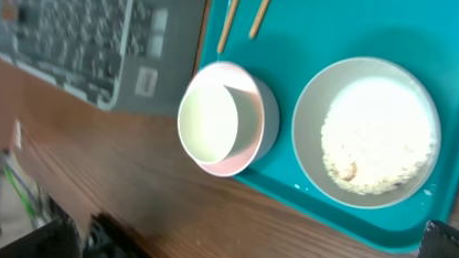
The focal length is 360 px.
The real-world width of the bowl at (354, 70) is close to 0.119 metres.
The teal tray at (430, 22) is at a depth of 0.297 metres.
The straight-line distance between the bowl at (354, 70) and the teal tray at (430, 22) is 0.073 metres.
